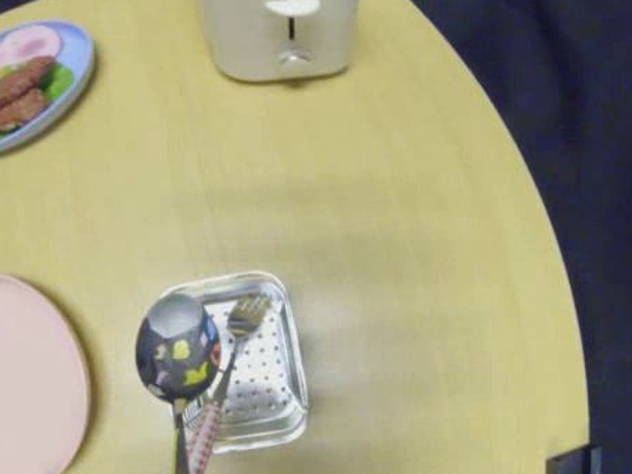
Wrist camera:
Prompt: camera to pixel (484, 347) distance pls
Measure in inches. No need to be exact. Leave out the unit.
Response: 13

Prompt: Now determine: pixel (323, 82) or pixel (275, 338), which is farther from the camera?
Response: pixel (323, 82)

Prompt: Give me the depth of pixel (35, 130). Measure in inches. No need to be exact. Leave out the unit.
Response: 14

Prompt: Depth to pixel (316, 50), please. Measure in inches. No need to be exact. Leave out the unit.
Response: 14

